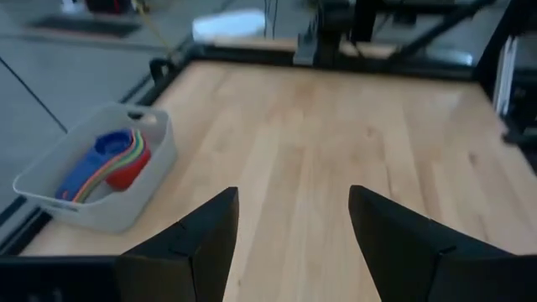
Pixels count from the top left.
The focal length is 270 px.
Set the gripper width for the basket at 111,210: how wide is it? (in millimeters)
155 mm
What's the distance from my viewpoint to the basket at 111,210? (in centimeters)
33.8 cm
